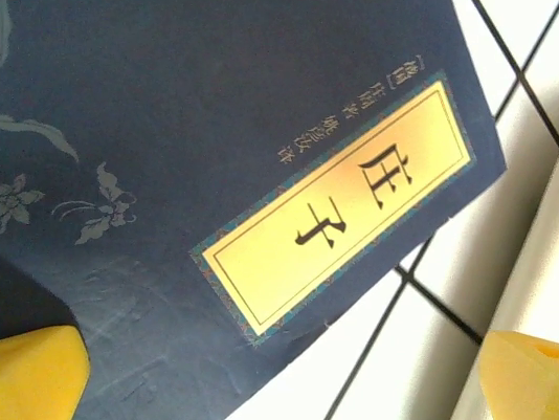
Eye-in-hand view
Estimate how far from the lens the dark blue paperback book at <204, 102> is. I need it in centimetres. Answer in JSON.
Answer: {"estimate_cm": 9.8}
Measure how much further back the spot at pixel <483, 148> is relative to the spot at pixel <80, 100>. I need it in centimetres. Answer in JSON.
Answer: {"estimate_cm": 5.6}
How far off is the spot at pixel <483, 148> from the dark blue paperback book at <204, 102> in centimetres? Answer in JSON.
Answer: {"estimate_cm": 9.9}
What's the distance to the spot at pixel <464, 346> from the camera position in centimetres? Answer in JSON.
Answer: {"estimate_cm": 17.8}
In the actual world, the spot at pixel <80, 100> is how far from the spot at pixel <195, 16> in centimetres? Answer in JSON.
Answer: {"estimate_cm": 3.2}
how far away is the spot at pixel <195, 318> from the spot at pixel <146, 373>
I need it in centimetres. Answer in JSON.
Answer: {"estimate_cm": 1.8}
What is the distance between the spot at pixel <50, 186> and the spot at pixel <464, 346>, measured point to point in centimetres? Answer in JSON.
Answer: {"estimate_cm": 16.9}
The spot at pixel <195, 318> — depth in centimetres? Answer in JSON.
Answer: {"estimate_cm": 10.7}
